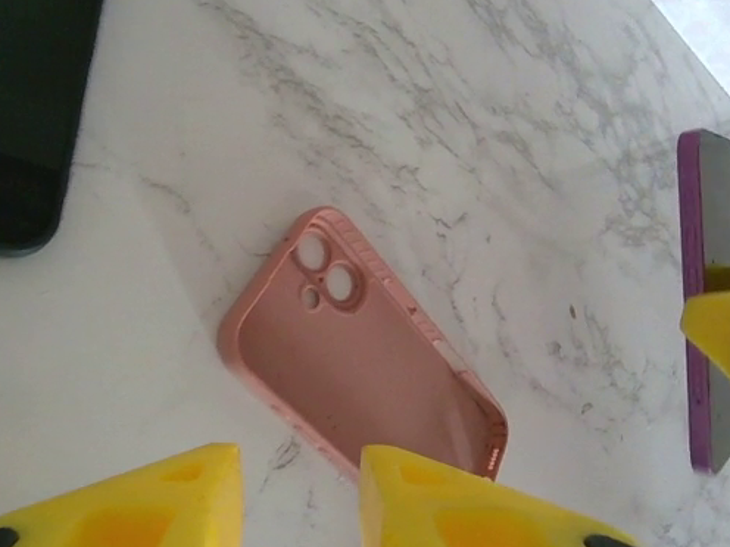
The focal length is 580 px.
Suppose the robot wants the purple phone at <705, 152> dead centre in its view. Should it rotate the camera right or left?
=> Right
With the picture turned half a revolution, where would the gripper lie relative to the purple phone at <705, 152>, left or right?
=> Right
